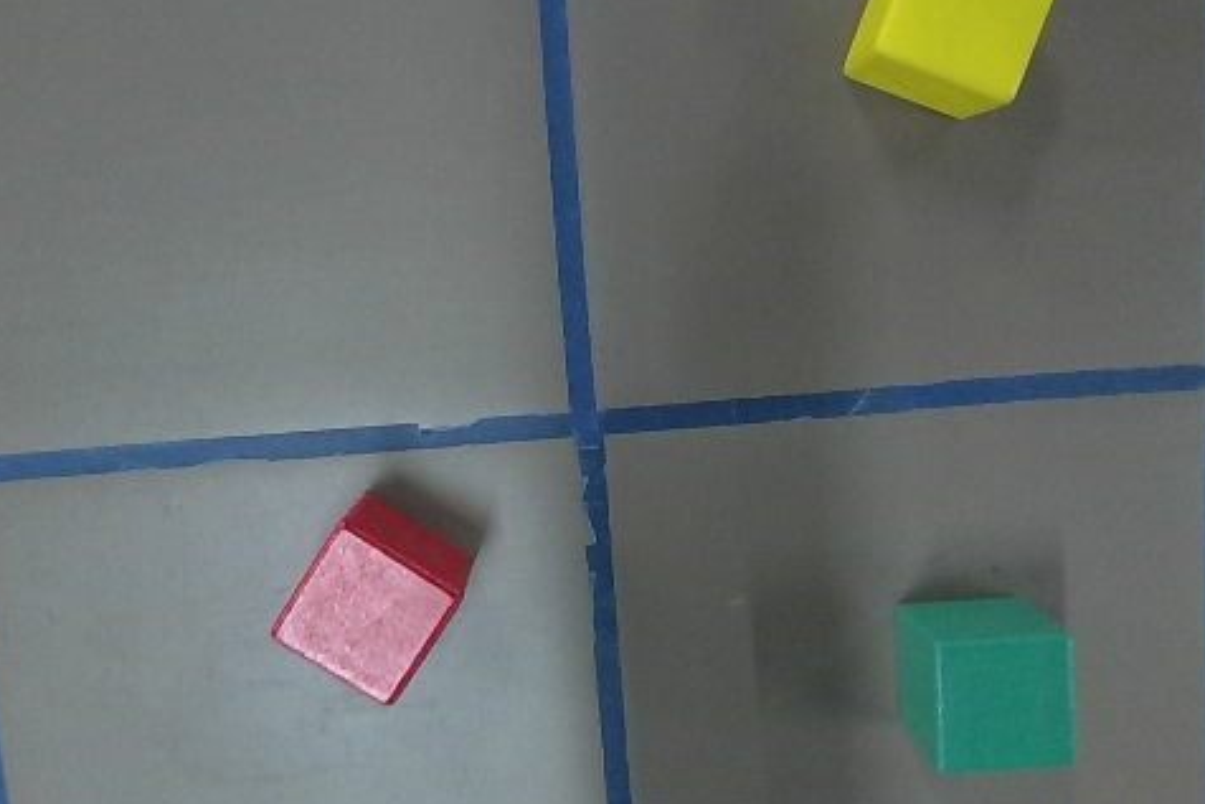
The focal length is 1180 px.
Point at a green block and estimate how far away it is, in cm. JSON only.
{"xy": [985, 665], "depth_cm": 40.5}
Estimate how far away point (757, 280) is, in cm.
43.5
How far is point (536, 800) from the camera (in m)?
0.461
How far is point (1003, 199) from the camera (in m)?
0.434
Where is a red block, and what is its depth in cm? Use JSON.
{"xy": [366, 615], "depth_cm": 39.5}
